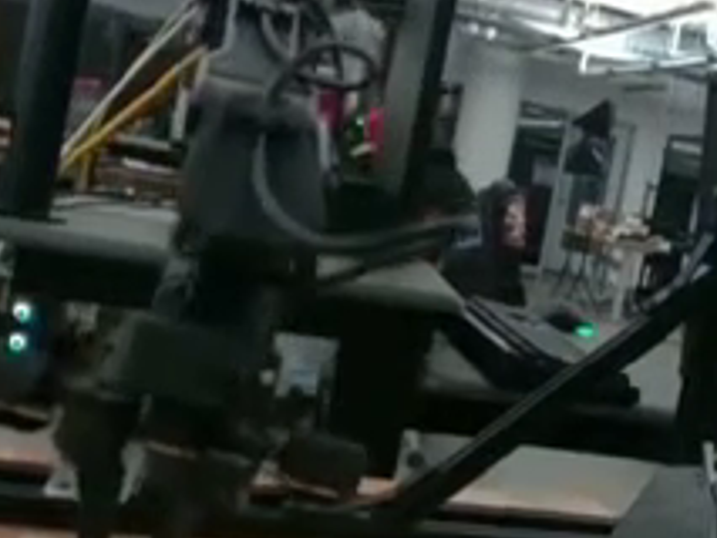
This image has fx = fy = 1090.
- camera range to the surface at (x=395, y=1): 1.25 meters
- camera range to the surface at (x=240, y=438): 0.52 meters
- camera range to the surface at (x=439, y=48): 1.16 meters
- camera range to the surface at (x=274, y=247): 0.51 meters
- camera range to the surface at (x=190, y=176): 0.51 meters
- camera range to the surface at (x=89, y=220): 1.12 meters
